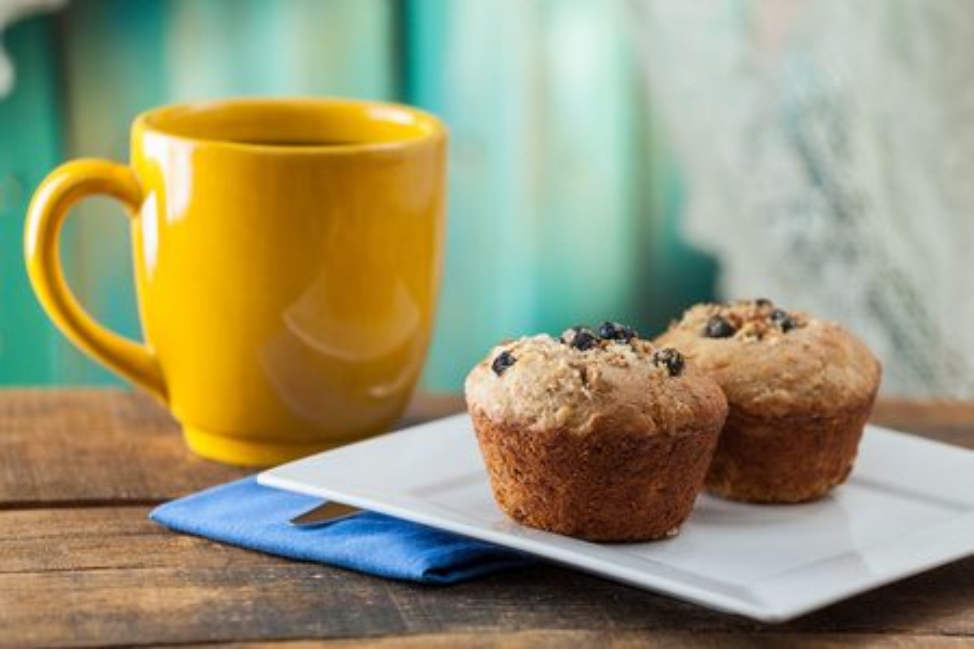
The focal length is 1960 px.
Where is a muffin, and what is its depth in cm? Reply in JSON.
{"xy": [594, 433], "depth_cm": 51.0}
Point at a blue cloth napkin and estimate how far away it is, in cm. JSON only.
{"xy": [332, 541], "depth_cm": 51.6}
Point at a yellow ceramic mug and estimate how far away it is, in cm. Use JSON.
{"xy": [265, 269], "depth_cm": 57.6}
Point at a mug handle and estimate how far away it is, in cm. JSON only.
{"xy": [55, 277], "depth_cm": 58.8}
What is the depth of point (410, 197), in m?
0.592
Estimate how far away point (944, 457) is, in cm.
57.6
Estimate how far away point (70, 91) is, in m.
0.824
